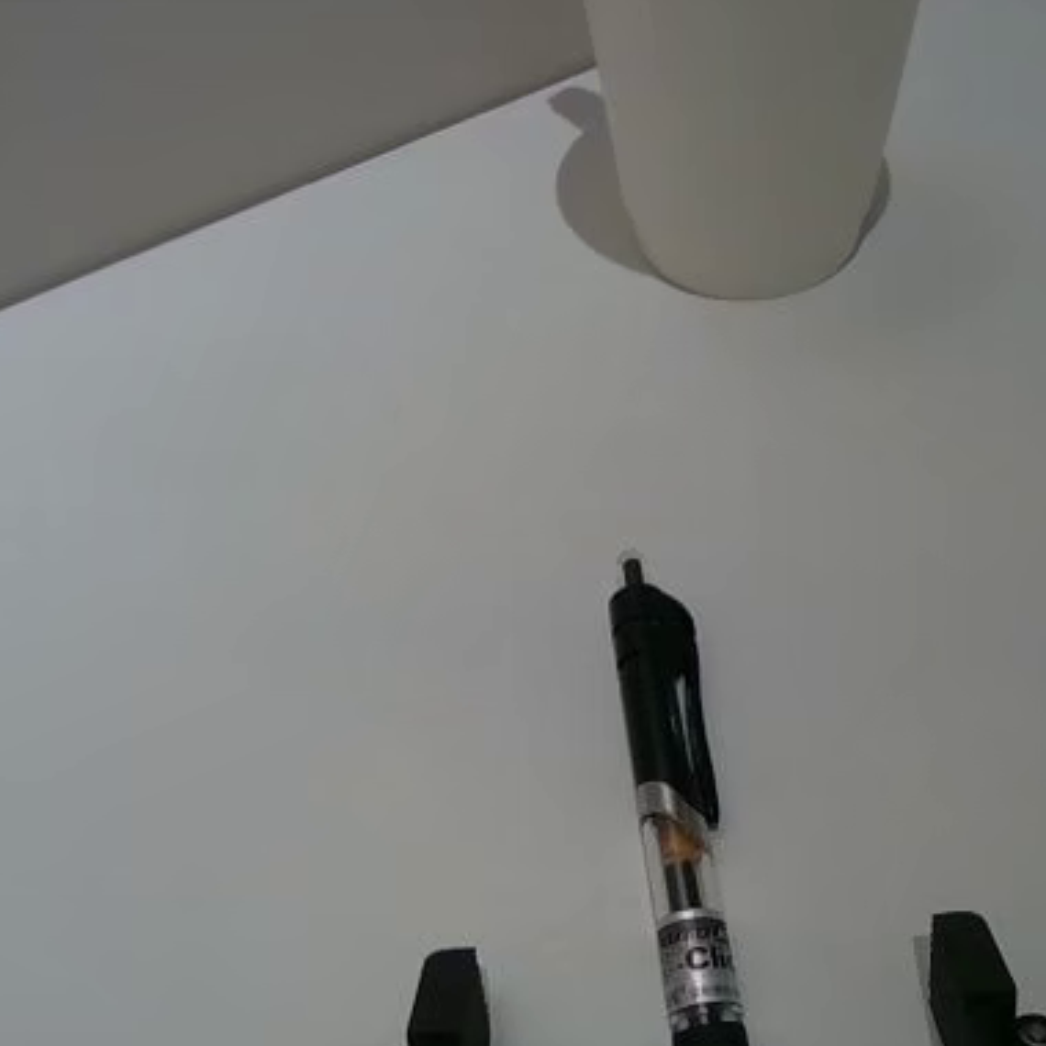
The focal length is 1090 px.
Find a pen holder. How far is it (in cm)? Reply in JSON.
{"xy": [750, 75], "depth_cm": 21.6}
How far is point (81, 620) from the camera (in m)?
0.21
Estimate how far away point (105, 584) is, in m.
0.21
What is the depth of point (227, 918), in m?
0.19
